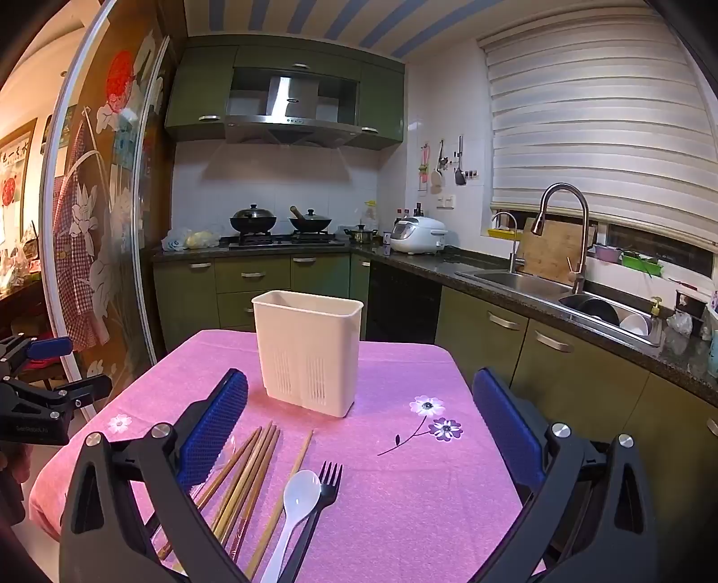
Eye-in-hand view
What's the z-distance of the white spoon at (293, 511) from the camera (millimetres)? Around 205 millimetres
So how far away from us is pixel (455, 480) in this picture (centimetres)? Around 25.2 centimetres
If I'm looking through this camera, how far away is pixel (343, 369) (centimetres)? Around 33.9 centimetres
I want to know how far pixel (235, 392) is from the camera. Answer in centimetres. Around 9.3 centimetres
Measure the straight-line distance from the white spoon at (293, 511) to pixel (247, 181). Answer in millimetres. Around 2156 millimetres
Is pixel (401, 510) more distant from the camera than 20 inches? No
